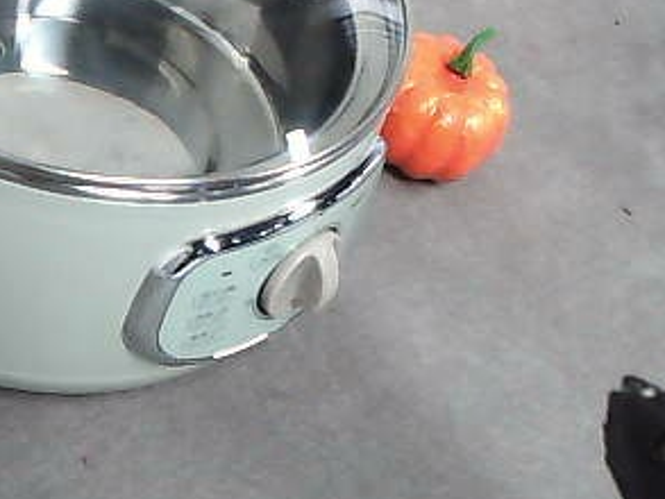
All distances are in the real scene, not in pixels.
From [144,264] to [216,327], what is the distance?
0.170 feet

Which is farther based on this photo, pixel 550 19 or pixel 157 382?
pixel 550 19

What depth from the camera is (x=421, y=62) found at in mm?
536

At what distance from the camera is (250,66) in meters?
0.474

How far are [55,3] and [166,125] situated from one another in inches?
3.11

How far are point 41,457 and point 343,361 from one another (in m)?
0.141

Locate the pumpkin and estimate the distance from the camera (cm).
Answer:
[445, 110], 52.3 cm

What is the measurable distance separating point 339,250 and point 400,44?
0.285 ft

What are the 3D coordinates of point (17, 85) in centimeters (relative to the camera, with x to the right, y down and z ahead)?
(-15.3, -8.0, 48.9)

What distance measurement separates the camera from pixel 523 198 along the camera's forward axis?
0.576 meters

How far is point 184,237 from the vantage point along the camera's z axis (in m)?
0.326

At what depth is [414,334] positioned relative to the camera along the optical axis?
0.489 meters

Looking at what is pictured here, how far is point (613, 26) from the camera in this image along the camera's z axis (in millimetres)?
717

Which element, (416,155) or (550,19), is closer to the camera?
(416,155)

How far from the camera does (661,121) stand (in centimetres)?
66.5

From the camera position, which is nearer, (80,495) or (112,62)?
(80,495)

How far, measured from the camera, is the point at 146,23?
1.588 feet

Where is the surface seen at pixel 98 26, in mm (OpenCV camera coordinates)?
(-112, -108, 485)
